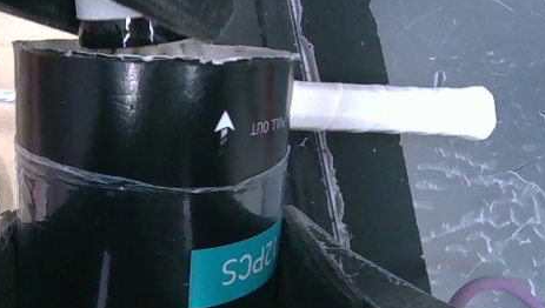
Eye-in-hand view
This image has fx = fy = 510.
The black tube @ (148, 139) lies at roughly 9.0 cm from the camera.
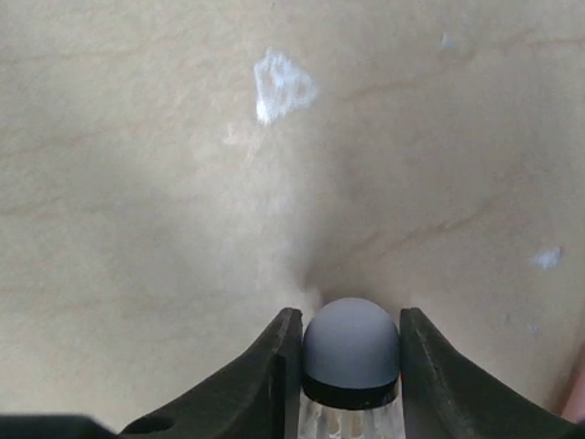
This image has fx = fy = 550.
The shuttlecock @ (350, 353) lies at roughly 12.9 cm from the camera.
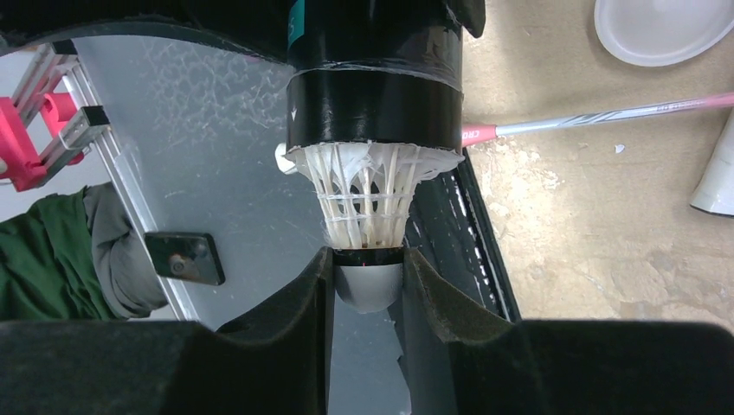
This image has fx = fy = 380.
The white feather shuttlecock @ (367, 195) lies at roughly 12.2 cm from the camera.
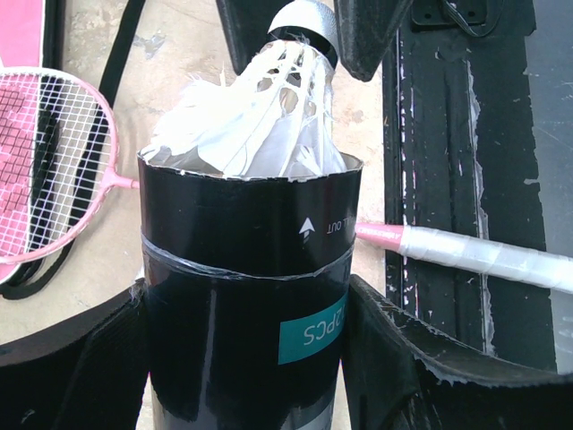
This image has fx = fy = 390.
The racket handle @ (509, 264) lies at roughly 28.7 cm from the camera.
